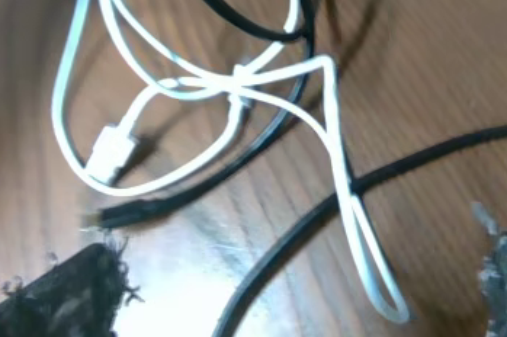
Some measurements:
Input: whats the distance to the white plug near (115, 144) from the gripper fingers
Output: Distance is 0.146 metres.
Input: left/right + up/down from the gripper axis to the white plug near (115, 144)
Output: It's 0.081 metres left and 0.031 metres down in the gripper's frame.
